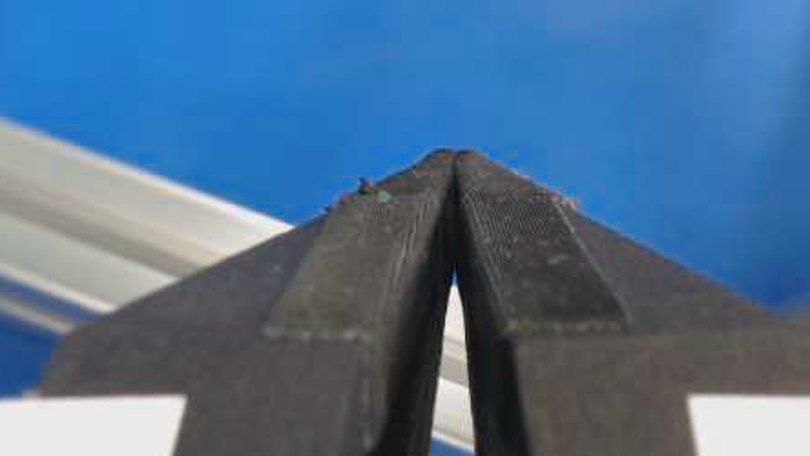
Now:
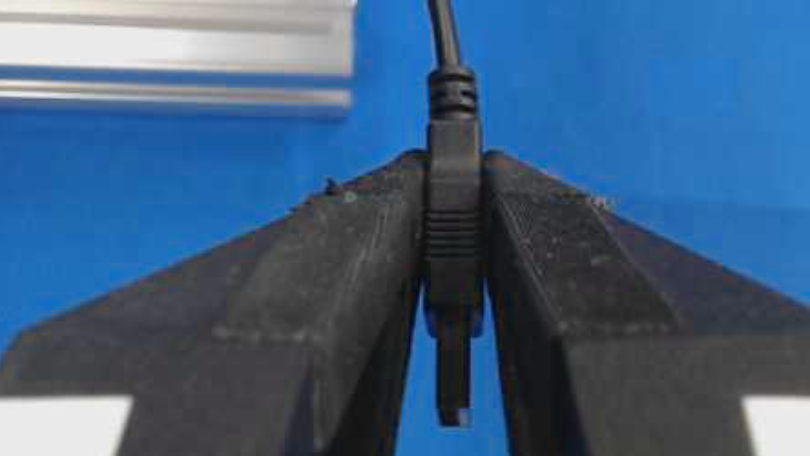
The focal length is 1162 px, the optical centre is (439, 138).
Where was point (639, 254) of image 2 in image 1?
on the gripper
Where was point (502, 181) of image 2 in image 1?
on the gripper
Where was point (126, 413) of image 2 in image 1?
on the gripper
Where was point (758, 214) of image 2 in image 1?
out of view
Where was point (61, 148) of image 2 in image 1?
out of view
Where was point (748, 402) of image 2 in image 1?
on the gripper
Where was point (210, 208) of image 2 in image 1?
out of view
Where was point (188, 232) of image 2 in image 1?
out of view
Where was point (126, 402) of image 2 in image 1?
on the gripper
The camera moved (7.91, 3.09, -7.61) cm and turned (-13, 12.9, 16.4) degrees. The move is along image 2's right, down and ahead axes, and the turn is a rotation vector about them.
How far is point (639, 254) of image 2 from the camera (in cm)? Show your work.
Same point in image 1: it moves with the camera, so can't triangulate
Depth ≈ 10.1 cm
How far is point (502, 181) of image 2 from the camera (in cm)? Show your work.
Same point in image 1: it moves with the camera, so can't triangulate
Depth ≈ 13.7 cm
